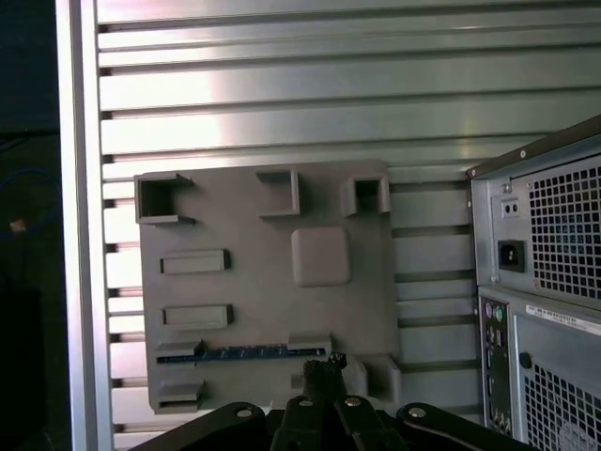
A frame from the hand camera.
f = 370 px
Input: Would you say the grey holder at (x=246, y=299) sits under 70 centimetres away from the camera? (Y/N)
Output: Y
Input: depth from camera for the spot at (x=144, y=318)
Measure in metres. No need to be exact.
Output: It's 0.32 metres away.
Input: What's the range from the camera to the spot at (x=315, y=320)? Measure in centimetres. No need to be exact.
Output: The depth is 32 centimetres.
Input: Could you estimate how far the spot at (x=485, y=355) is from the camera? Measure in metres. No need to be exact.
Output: It's 0.31 metres away.
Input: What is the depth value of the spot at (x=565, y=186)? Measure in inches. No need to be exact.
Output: The depth is 9 inches.
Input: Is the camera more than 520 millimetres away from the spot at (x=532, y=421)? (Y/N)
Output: N
